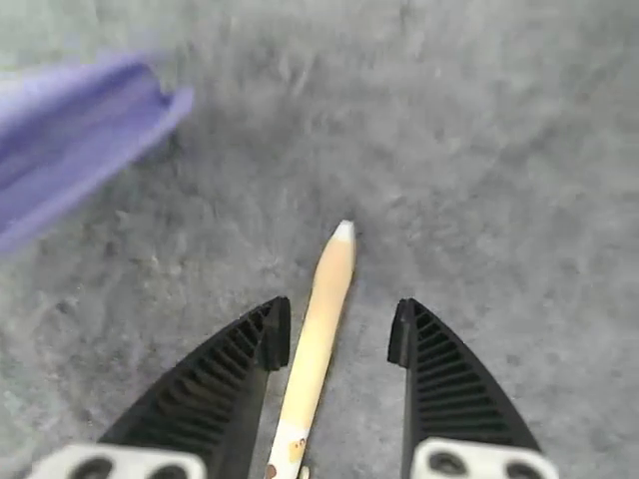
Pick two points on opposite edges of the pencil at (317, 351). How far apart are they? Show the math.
True span ≈ 1.2 cm
Edges: (297, 346), (332, 355)
Span in pixels = √((332 − 297)² + (355 − 346)²) = 36 px
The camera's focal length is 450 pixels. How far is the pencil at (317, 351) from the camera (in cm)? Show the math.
Depth = focal length × true span ÷ span in pixels = 450 × 1.2 ÷ 36 = 15.0 cm
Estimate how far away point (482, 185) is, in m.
0.149
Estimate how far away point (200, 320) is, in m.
0.161
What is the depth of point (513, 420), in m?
0.086
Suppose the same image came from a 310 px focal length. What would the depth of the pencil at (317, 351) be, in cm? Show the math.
Depth = focal length × true span ÷ span in pixels = 310 × 1.2 ÷ 36 = 10.3 cm
